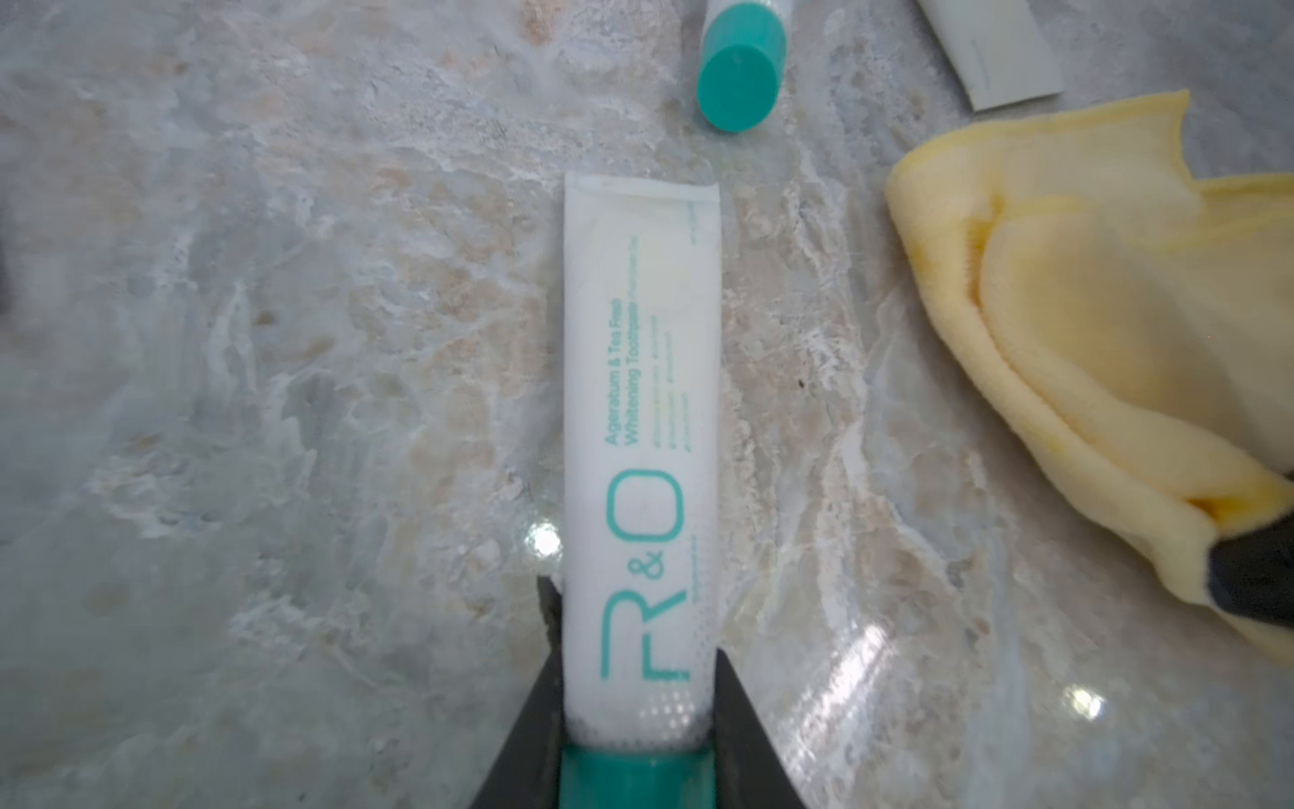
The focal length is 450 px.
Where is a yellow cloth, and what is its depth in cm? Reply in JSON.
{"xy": [1102, 271], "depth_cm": 13.1}
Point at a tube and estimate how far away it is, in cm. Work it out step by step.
Pixel: (743, 35)
Opposite edges: (700, 58), (783, 68)
Size in pixels = sqrt((783 - 700)^2 + (68 - 58)^2) = 84 px
True size: about 2.6 cm
Depth = focal length * true size / size in pixels = 450 * 2.6 / 84 = 13.9 cm
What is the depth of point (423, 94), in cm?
15.2
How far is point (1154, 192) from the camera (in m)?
0.156
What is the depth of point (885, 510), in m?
0.130
